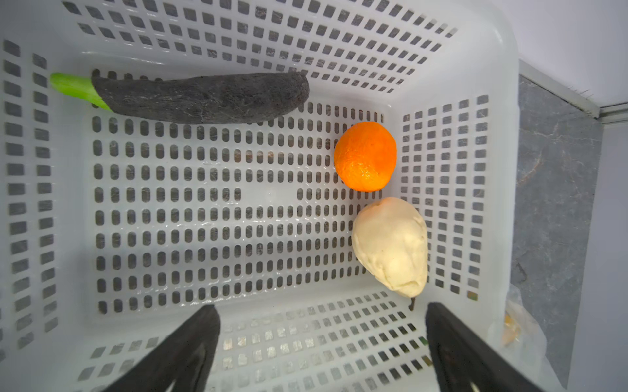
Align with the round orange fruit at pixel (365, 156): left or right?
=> Right.
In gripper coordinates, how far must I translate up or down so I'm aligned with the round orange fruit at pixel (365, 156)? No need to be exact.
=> Up: 3 centimeters.
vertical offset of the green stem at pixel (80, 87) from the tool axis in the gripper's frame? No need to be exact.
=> Up: 8 centimeters.
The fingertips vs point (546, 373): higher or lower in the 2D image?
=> Higher.
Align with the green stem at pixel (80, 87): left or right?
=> Left.
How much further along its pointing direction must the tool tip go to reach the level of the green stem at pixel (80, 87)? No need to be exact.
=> 9 centimeters.
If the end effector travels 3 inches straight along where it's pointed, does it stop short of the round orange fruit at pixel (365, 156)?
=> Yes.
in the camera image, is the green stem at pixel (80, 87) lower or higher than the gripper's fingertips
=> Higher.
